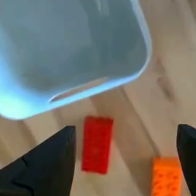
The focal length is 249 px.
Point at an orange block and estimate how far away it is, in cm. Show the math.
Position in the image: (167, 182)
Endpoints: (151, 184), (181, 186)
Apparent size = √((181 − 151)² + (186 − 184)²) = 30 px
Physical size ≈ 3.3 cm
Depth = focal length × physical size ÷ apparent size = 249 × 3.3 ÷ 30 = 27.4 cm
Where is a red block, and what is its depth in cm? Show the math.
Position in the image: (97, 144)
Endpoints: (95, 173), (99, 116)
Apparent size = √((99 − 95)² + (173 − 116)²) = 57 px
Physical size ≈ 6.8 cm
Depth = focal length × physical size ÷ apparent size = 249 × 6.8 ÷ 57 = 29.7 cm
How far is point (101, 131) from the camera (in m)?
0.278
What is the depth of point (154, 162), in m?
0.284
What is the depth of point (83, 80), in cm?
27.2
